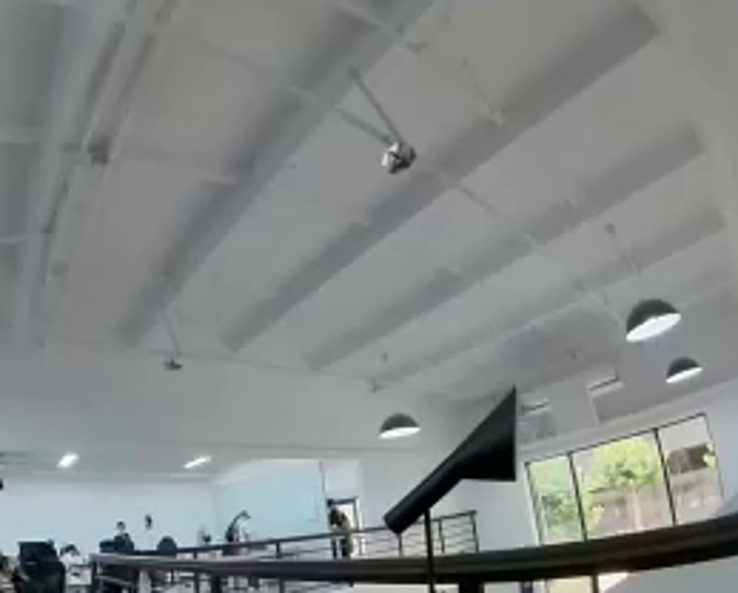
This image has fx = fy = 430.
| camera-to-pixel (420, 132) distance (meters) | 3.55 |
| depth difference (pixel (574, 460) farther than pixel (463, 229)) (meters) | 2.28 |
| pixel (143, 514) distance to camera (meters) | 5.76 |
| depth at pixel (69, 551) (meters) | 4.72 |
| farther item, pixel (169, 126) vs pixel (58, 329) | pixel (58, 329) |
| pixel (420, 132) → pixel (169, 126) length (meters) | 1.89 |
